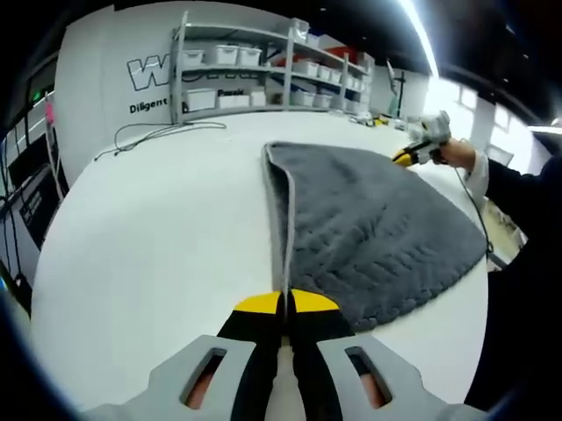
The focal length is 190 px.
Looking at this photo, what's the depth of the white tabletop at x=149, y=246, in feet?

approx. 0.5 feet

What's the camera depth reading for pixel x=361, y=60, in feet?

approx. 11.8 feet

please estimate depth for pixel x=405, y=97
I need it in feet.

approx. 13.4 feet

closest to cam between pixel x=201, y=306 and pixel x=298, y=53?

pixel x=201, y=306

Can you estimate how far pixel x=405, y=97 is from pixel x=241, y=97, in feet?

approx. 16.5 feet

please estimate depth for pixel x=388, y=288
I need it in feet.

approx. 0.4 feet

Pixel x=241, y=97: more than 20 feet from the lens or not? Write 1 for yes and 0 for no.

0

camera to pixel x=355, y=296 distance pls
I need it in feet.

approx. 0.4 feet

